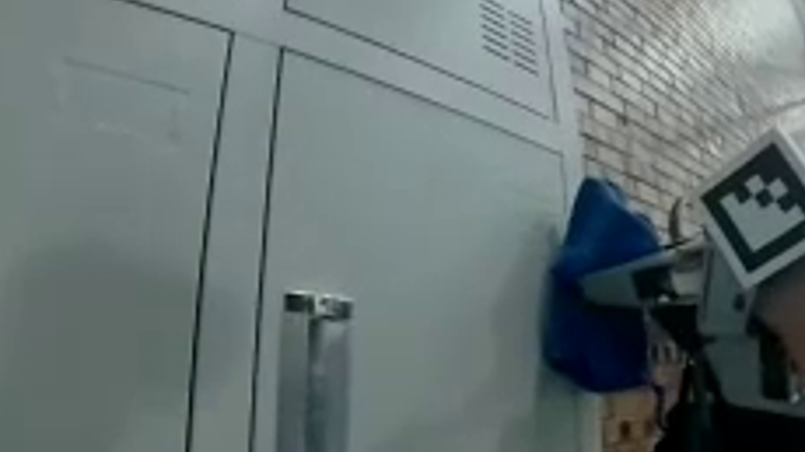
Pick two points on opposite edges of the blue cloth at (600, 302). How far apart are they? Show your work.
Physical span ≈ 15.0 cm
Opposite edges: (594, 391), (609, 184)
Apparent span = √((609 - 594)² + (391 - 184)²) = 208 px
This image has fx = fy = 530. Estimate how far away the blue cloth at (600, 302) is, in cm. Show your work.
Depth = focal length × physical span / apparent span = 530 × 15.0 / 208 = 38.2 cm
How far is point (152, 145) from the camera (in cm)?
25.4
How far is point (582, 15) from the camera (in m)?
1.521
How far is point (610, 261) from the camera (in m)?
0.348
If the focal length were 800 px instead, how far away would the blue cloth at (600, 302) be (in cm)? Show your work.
Depth = focal length × physical span / apparent span = 800 × 15.0 / 208 = 57.7 cm
